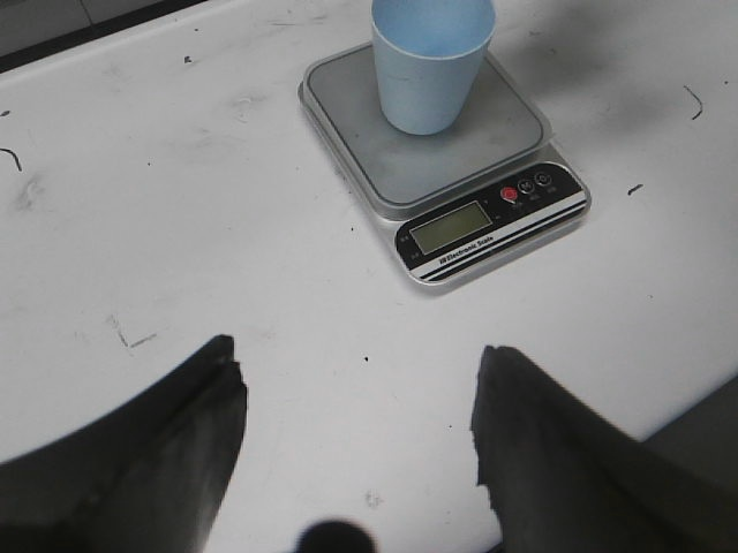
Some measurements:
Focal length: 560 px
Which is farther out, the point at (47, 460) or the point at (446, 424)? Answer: The point at (446, 424).
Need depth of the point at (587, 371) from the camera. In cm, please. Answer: Approx. 35.8 cm.
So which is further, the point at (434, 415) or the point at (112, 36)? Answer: The point at (112, 36).
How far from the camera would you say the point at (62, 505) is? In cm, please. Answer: Approx. 6.3 cm.
